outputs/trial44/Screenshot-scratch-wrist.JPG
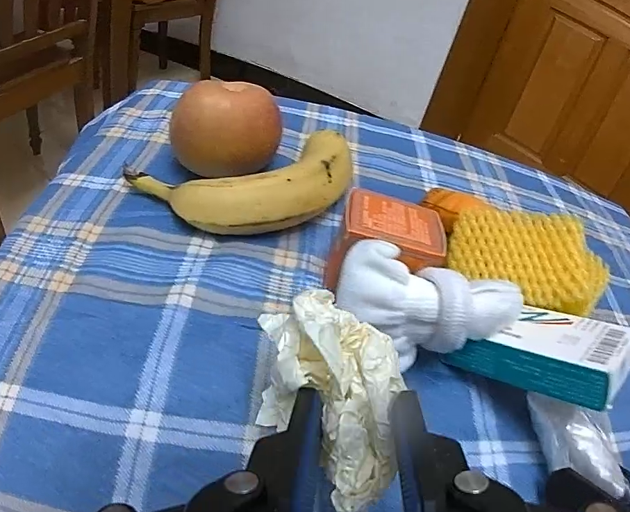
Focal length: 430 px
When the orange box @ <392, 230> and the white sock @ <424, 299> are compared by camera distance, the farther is the orange box.
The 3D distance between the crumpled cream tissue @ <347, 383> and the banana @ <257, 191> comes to 13.7 cm.
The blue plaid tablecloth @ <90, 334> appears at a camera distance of 17.1 cm.
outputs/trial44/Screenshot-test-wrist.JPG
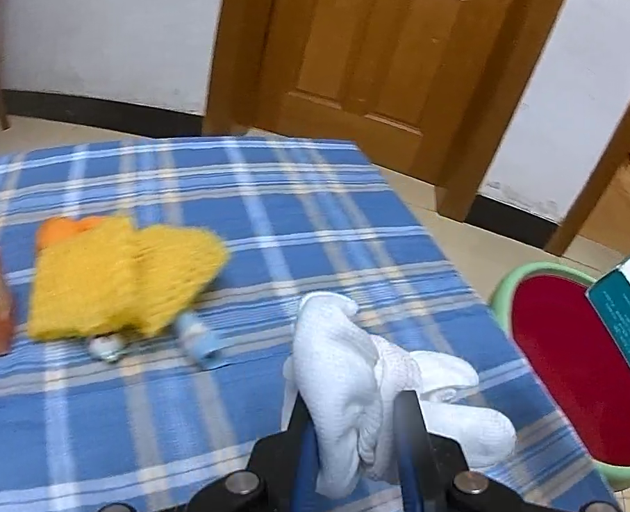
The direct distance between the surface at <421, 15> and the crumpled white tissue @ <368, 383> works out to 148.2 cm.
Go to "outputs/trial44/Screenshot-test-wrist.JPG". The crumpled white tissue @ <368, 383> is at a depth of 10.4 cm.
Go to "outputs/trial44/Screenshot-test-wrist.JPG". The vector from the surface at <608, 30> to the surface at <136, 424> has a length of 143.9 cm.
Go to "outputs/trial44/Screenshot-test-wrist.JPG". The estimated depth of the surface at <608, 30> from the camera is 92.9 cm.
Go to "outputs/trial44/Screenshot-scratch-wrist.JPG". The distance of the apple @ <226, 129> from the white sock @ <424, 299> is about 15.3 cm.
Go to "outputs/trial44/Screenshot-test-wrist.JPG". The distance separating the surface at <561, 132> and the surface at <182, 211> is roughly 129.5 cm.
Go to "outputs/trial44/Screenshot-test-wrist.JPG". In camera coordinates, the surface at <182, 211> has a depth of 32.0 cm.
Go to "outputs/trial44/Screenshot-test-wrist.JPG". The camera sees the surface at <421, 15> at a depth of 126.5 cm.
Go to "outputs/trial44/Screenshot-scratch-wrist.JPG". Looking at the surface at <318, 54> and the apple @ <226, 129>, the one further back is the surface at <318, 54>.
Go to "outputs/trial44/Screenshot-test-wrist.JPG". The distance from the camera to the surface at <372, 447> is 10.7 cm.
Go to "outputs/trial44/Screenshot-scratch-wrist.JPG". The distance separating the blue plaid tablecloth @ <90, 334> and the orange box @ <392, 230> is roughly 14.7 cm.
